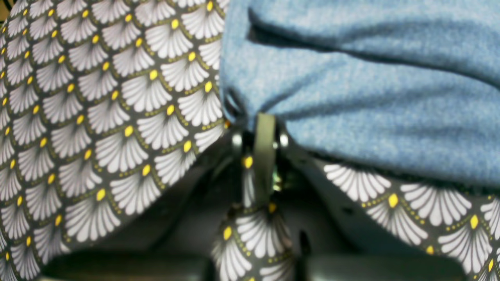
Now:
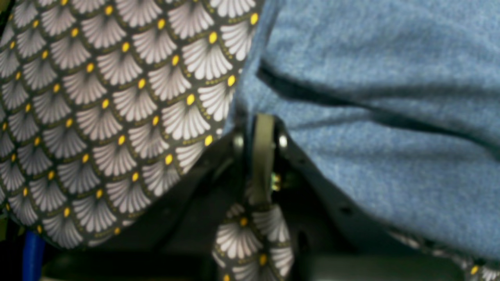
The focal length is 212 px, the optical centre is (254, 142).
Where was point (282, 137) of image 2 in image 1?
moved
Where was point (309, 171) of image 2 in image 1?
on the gripper
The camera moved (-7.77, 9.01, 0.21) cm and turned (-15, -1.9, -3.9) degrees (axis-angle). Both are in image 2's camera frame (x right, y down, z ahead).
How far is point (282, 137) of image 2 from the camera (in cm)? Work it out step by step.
In image 1: it moved, so can't triangulate
Depth ~ 9.9 cm
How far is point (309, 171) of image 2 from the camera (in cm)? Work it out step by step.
In image 1: it moves with the camera, so can't triangulate
Depth ~ 7.9 cm
